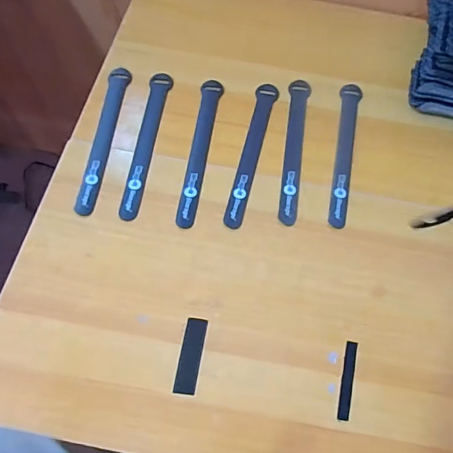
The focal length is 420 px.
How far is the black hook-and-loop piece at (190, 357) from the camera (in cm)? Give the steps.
Endpoints: (197, 318), (183, 395)
Real size ≈ 7.2 cm
Size in pixels = √((197 - 183)² + (395 - 318)²) = 78 px
Distance from the camera = focal length × real size / size in pixels = 420 × 7.2 / 78 = 38.8 cm
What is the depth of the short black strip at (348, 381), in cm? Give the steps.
Endpoints: (352, 341), (342, 421)
Real size ≈ 7.3 cm
Size in pixels = √((352 - 342)² + (421 - 341)²) = 81 px
Distance from the camera = focal length × real size / size in pixels = 420 × 7.3 / 81 = 37.9 cm
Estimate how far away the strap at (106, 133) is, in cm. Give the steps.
Endpoints: (122, 68), (79, 215)
Real size ≈ 17.1 cm
Size in pixels = √((122 - 79)² + (215 - 68)²) = 153 px
Distance from the camera = focal length × real size / size in pixels = 420 × 17.1 / 153 = 46.9 cm
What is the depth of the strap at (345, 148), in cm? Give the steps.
Endpoints: (352, 84), (338, 228)
Real size ≈ 16.4 cm
Size in pixels = √((352 - 338)² + (228 - 84)²) = 145 px
Distance from the camera = focal length × real size / size in pixels = 420 × 16.4 / 145 = 47.5 cm
